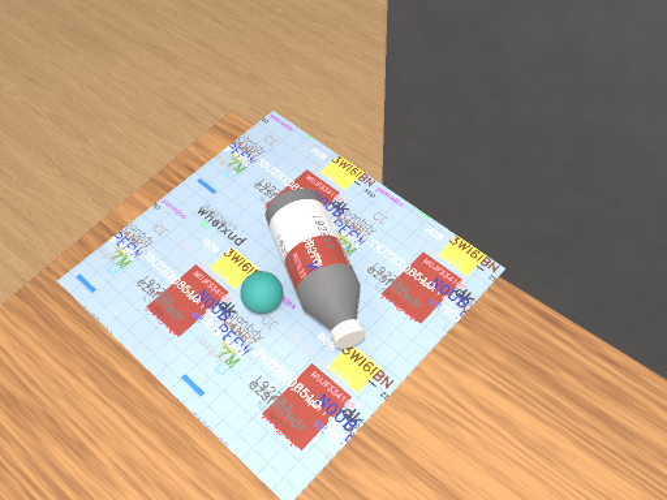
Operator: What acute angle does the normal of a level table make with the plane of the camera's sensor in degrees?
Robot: 57 degrees
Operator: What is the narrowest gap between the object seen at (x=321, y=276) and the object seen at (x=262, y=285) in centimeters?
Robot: 1 cm
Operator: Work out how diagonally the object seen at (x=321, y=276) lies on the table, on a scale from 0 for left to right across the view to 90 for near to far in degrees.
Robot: 69 degrees
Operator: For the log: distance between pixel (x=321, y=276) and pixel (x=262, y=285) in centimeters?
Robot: 6 cm
